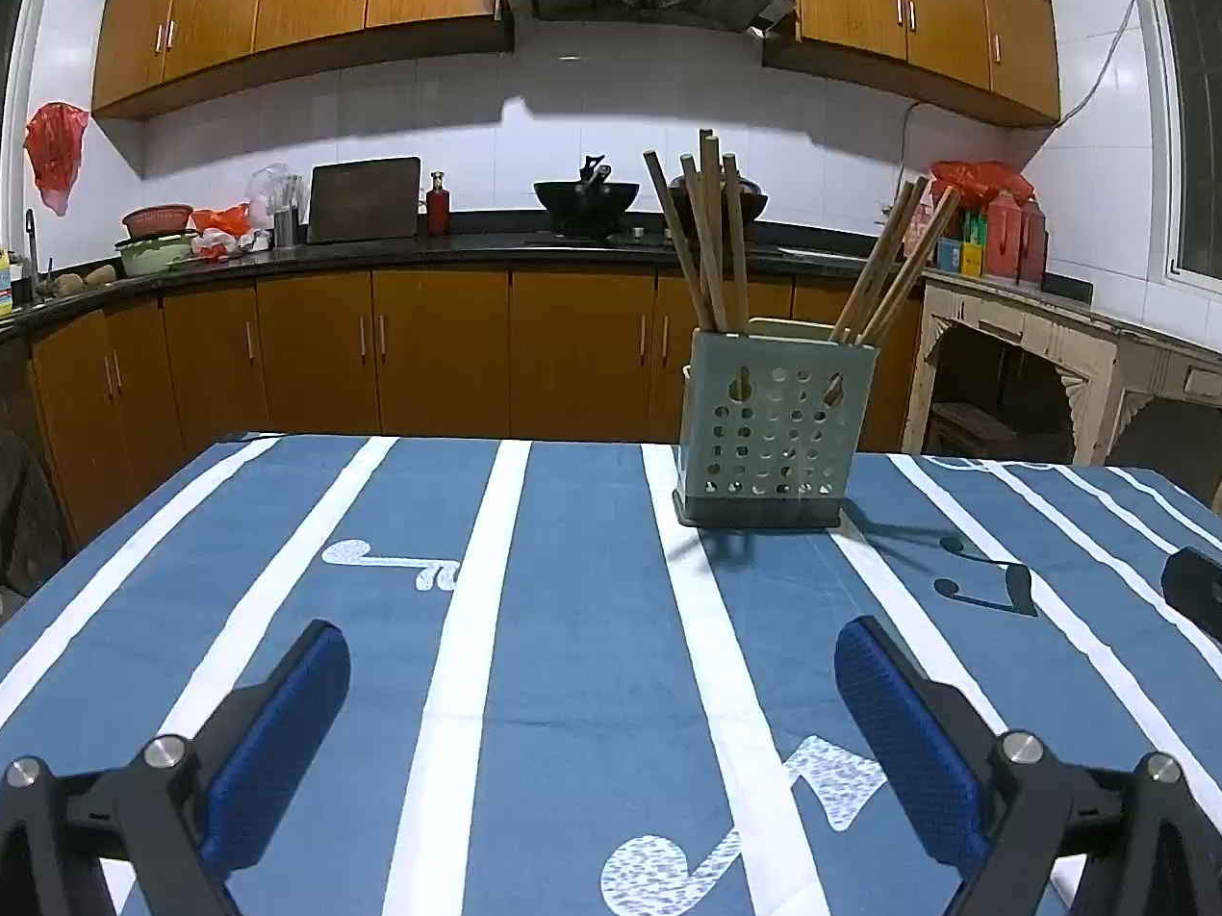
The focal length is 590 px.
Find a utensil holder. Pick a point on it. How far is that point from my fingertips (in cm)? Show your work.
Where the fingertips would meet: at (593, 617), depth ≈ 13.1 cm
Utensil holder: at (776, 402), depth ≈ 38.7 cm
Forward = object depth - fingertip depth = 38.7 - 13.1 = 25.6 cm
Right of the fingertips ≈ 12.3 cm
Down from the fingertips ≈ -7.6 cm
Straight-line distance = √(forward² + right² + down²) = √(25.6² + 12.3² + (-7.6)²) = 29.4 cm
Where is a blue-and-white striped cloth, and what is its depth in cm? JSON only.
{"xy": [594, 805], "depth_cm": 20.9}
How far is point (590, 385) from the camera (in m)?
1.593
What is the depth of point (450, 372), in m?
1.569
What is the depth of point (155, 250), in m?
1.604
